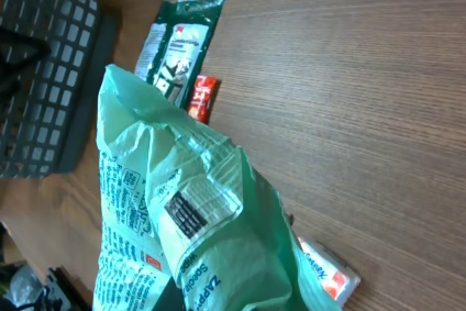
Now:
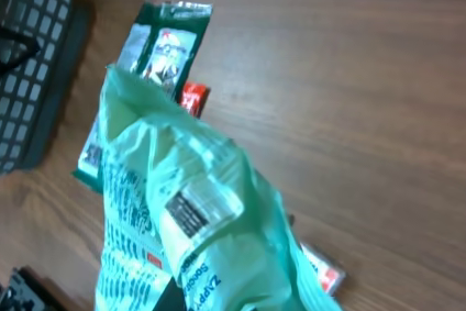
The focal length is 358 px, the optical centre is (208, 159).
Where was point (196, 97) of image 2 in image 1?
[206, 90]
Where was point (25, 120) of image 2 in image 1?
[58, 125]
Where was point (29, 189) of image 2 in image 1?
[65, 192]
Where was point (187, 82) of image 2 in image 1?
[199, 76]
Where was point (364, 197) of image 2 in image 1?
[381, 188]
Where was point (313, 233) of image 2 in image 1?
[324, 231]
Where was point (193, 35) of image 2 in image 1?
[205, 27]
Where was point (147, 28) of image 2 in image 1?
[164, 25]
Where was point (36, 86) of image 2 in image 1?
[67, 92]
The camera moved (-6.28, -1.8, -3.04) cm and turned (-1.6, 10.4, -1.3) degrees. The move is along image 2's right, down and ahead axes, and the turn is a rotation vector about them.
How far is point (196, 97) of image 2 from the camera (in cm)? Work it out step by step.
Same point in image 1: (206, 90)
Lens distortion: small
Corrected for the turn = (206, 90) rotated by (1.6, -10.4, 1.3) degrees = (142, 77)
Disparity in x = 142 − 196 = -54 px
Pixels from centre = 142 − 208 = -66 px
Depth = (focal length × move right − pixels from centre × move ahead) ÷ disparity = (358 × (-6.28) − (-66) × (-3.04)) ÷ (-54) = (-2248.24 − 200.64) ÷ (-54) = -2448.88 ÷ (-54) = 45.3 cm
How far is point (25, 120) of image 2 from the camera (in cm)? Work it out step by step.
Same point in image 1: (58, 125)
Lens distortion: small
Corrected for the turn = (58, 125) rotated by (1.6, -10.4, 1.3) degrees = (-25, 106)
Disparity in x = -25 − 25 = -50 px
Pixels from centre = -25 − 208 = -233 px
Depth = (focal length × move right − pixels from centre × move ahead) ÷ disparity = (358 × (-6.28) − (-233) × (-3.04)) ÷ (-50) = (-2248.24 − 708.32) ÷ (-50) = -2956.56 ÷ (-50) = 59.1 cm
